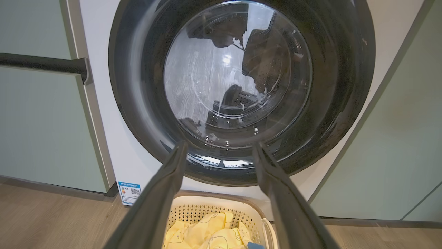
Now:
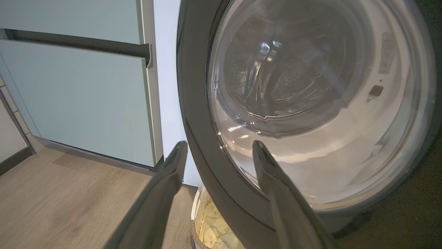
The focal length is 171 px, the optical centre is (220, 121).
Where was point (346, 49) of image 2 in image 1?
[289, 61]
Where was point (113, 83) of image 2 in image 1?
[46, 104]
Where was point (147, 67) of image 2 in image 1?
[84, 83]
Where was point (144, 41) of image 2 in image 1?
[77, 56]
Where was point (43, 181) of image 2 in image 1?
out of view
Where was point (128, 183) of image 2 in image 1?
[79, 213]
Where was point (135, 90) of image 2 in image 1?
[73, 110]
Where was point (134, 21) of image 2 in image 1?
[63, 34]
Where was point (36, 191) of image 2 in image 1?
out of view
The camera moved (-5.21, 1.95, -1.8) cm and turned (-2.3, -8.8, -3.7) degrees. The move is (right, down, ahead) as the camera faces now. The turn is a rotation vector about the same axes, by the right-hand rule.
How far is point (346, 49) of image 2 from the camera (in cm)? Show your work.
In image 1: (289, 61)
Lens distortion: too large to triangulate
Estimated depth ≈ 32.1 cm
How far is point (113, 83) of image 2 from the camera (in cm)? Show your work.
In image 1: (46, 104)
Lens distortion: too large to triangulate
Estimated depth ≈ 45.2 cm
